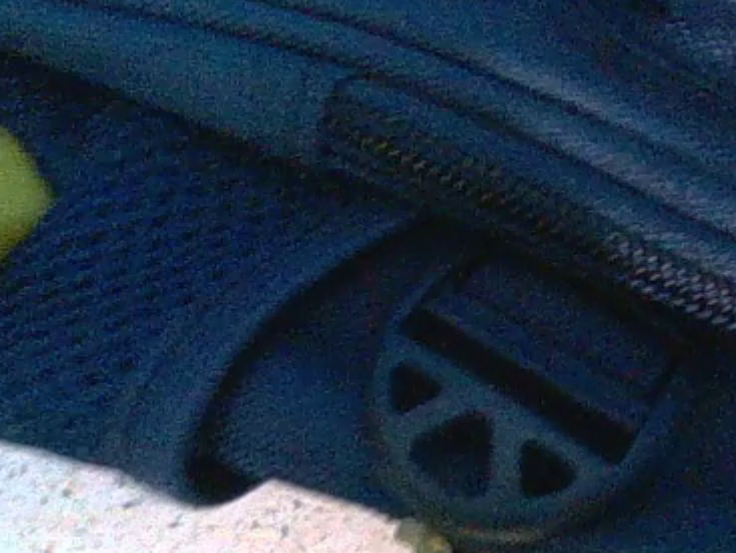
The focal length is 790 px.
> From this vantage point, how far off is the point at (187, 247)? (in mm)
93 millimeters
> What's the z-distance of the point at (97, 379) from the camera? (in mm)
88 millimeters
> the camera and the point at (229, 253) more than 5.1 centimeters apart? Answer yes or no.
yes
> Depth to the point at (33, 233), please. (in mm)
95 millimeters
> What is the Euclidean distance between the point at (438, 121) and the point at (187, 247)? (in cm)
3 centimeters
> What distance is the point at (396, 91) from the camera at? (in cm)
9 centimeters
